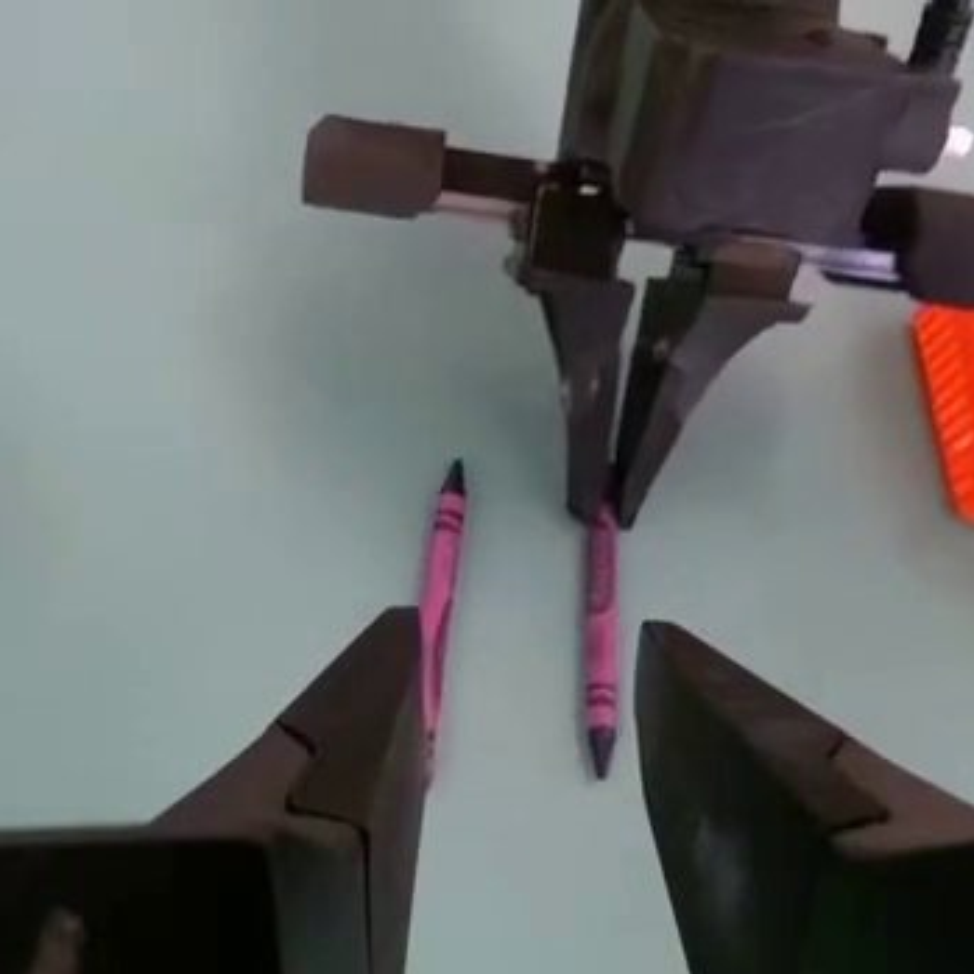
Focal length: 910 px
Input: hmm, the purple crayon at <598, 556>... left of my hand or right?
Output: right
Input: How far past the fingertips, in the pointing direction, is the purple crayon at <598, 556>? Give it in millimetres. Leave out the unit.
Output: 145
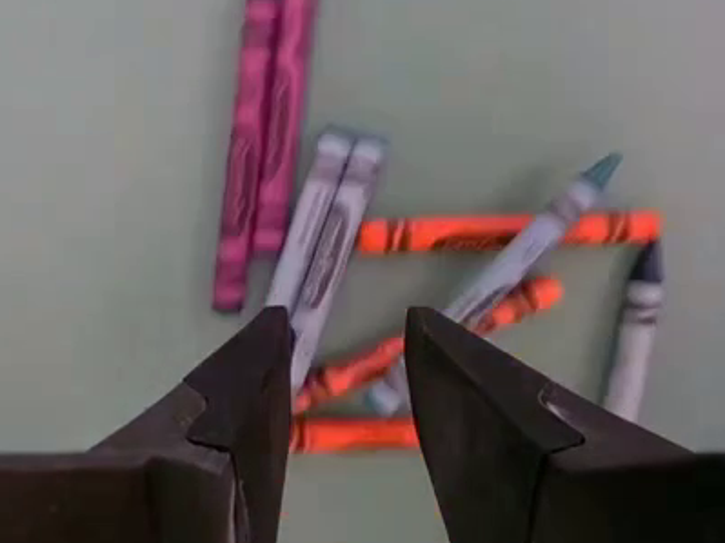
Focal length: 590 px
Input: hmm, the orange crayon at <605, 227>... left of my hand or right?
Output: right
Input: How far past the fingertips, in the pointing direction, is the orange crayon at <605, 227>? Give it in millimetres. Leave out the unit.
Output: 49
